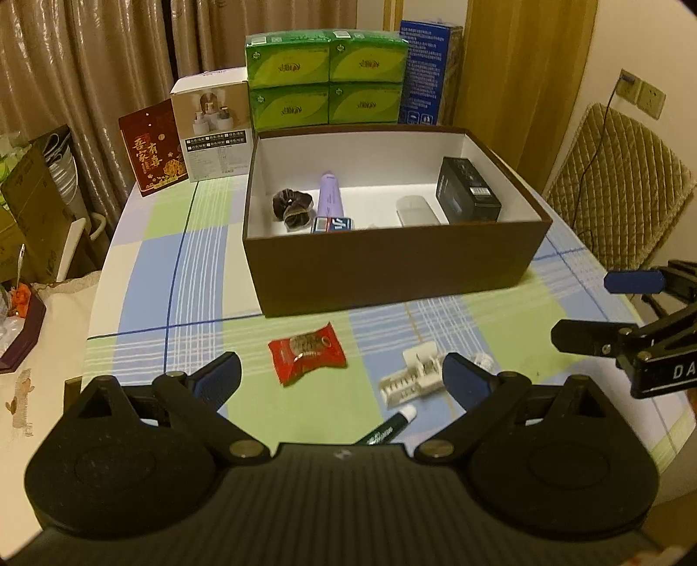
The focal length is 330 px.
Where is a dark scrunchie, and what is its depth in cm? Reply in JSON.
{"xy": [290, 208], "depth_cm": 43.4}
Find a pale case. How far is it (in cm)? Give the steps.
Position in the image: (415, 211)
Edge pixels: (396, 211), (432, 209)
Apparent span = sqrt((432 - 396)^2 + (211 - 209)^2) = 36 px
Physical span ≈ 5.4 cm
Depth = focal length * physical span / apparent span = 330 * 5.4 / 36 = 49.5 cm
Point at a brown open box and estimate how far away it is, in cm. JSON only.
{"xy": [384, 270], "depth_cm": 33.1}
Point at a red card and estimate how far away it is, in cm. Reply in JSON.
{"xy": [150, 147], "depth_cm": 45.5}
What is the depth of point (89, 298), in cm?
67.8
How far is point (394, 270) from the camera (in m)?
0.333
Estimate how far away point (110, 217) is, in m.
1.343
